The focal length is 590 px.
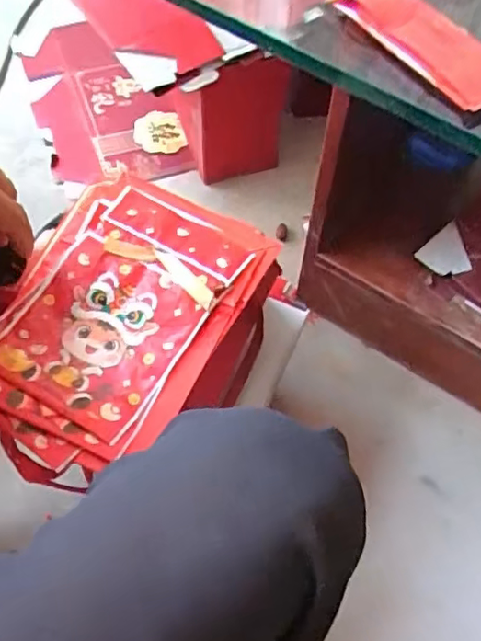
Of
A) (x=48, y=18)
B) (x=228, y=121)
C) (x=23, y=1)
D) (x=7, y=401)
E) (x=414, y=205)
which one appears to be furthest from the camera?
(x=23, y=1)

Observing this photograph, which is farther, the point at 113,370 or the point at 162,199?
the point at 162,199

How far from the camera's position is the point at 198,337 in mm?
529

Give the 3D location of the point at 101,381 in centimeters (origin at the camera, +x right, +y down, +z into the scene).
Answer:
(-12.1, 5.4, 51.0)

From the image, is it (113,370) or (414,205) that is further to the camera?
(414,205)

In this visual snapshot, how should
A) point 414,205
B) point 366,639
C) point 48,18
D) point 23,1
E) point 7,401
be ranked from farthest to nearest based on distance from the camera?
point 23,1 → point 48,18 → point 414,205 → point 366,639 → point 7,401

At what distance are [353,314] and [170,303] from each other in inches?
10.97

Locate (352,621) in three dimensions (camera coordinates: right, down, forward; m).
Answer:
(0.121, 0.323, 0.597)

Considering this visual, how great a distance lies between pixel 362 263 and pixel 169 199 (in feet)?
0.77

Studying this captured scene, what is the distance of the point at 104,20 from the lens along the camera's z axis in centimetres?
99.5

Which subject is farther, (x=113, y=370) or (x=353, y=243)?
(x=353, y=243)

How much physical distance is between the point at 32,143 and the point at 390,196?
1.900 feet

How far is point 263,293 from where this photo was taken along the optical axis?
2.031 feet

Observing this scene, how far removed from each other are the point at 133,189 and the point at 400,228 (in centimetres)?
30.1

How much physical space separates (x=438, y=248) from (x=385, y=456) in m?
0.25

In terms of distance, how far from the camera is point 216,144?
930 millimetres

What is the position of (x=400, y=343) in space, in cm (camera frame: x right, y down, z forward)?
(19.5, 2.9, 71.1)

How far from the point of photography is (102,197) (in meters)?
0.61

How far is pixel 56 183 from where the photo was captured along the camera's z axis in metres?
0.89

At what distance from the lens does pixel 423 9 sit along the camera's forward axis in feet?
1.06

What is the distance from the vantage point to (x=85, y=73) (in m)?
1.02

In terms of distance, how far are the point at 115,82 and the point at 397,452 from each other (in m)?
0.75

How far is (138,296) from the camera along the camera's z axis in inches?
21.47
